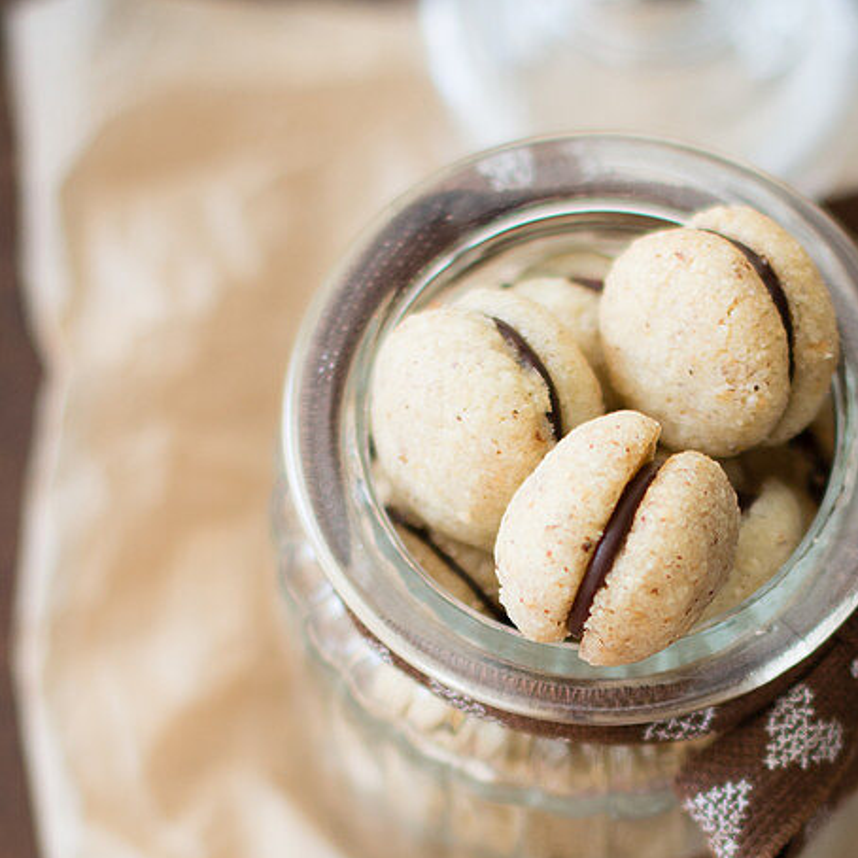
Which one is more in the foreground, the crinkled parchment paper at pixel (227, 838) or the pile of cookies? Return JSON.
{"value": "pile of cookies"}
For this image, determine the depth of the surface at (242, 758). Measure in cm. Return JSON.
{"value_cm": 40.2}
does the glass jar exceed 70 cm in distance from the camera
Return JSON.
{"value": false}
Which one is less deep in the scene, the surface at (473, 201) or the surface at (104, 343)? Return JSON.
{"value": "surface at (473, 201)"}
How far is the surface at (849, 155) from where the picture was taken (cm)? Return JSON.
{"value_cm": 43.6}
